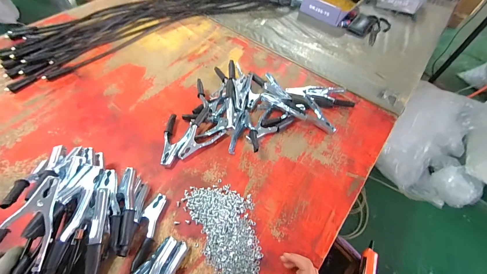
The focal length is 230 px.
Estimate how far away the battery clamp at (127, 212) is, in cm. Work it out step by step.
Endpoints: (126, 167), (123, 256)
Real size ≈ 17.1 cm
Size in pixels = √((126 − 123)² + (256 − 167)²) = 89 px
Depth = focal length × real size ÷ size in pixels = 230 × 17.1 ÷ 89 = 44.2 cm
